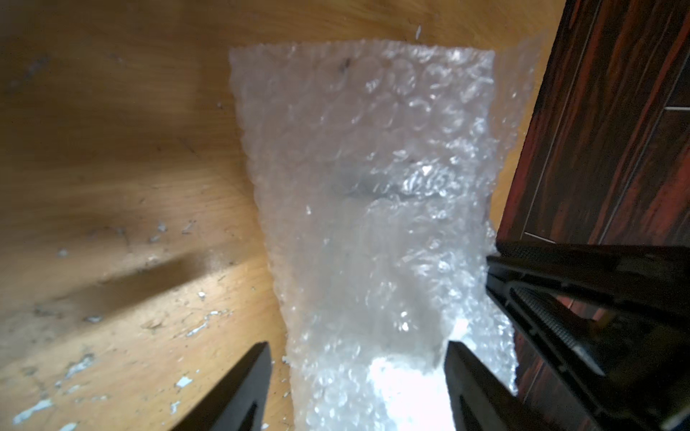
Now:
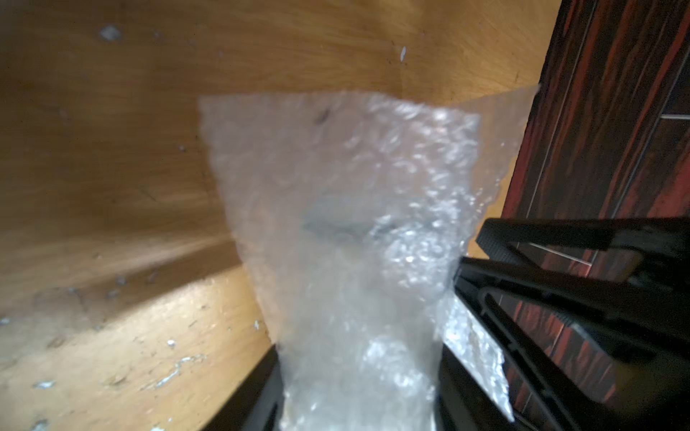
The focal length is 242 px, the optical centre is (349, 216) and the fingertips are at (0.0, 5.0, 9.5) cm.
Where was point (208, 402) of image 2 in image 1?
[231, 359]
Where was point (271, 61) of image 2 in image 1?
[300, 29]
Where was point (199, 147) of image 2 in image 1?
[231, 100]
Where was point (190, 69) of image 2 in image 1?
[229, 29]
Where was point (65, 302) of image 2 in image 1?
[114, 242]
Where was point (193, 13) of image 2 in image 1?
out of view
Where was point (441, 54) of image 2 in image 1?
[454, 36]
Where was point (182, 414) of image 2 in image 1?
[209, 367]
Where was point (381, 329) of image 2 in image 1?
[396, 282]
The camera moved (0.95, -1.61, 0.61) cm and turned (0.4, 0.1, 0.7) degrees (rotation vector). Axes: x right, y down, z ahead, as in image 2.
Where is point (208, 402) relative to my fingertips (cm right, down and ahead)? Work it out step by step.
In image 1: (231, 359)
Lens distortion: small
Without the rotation = (231, 359) rotated by (-0.4, -0.1, -0.7) degrees = (232, 363)
Disparity in y = 363 - 402 = -39 px
Pixels from centre = 363 - 216 = 147 px
Depth = (focal length * move down - pixels from centre * move ahead) / disparity = (242 * (-1.61) - 147 * 0.61) / (-39) = (-389.62 - 89.67) / (-39) = -479.29 / (-39) = 12.3 cm
Right of the camera: about -7.2 cm
Down from the camera: about 8.9 cm
Offset = (right, down, depth) - fingertips = (-7.2, 8.9, 12.3) - (0.0, 5.0, 9.5) = (-7.2, 3.9, 2.8) cm
Between the fingers? no
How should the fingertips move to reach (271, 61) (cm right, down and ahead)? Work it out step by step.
In image 1: (300, 29)
Lens distortion: small
Without the rotation = (300, 29) rotated by (-0.4, -0.1, -0.7) degrees = (298, 32)
Disparity in y = 32 - 61 = -29 px
Pixels from centre = 32 - 216 = -184 px
Depth = (focal length * move down - pixels from centre * move ahead) / disparity = (242 * (-1.61) - (-184) * 0.61) / (-29) = (-389.62 - (-112.24)) / (-29) = -277.38 / (-29) = 9.6 cm
Right of the camera: about -3.1 cm
Down from the camera: about -5.7 cm
Offset = (right, down, depth) - fingertips = (-3.1, -5.7, 9.6) - (0.0, 5.0, 9.5) = (-3.1, -10.7, 0.1) cm
Between the fingers? no
